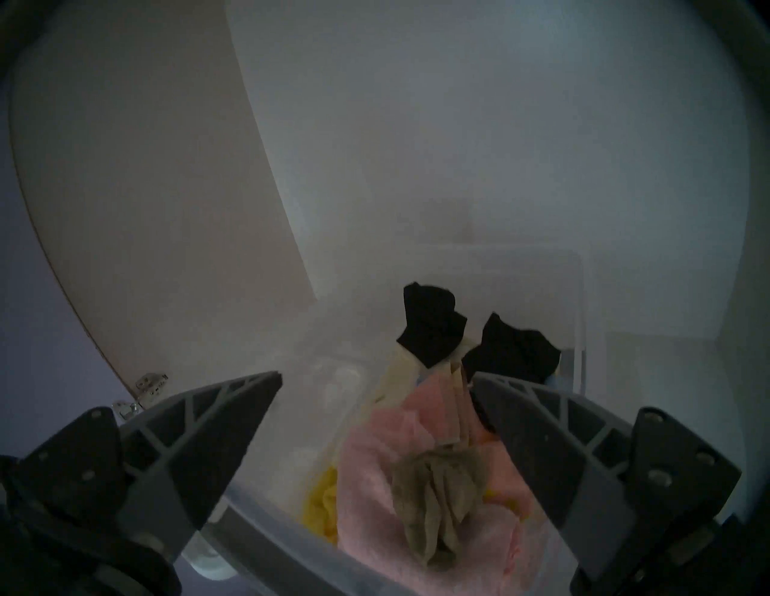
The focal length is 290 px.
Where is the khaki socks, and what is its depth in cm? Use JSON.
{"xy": [437, 499], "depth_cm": 22.6}
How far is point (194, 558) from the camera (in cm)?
28.3
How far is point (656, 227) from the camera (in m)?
0.392
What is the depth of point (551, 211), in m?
0.466
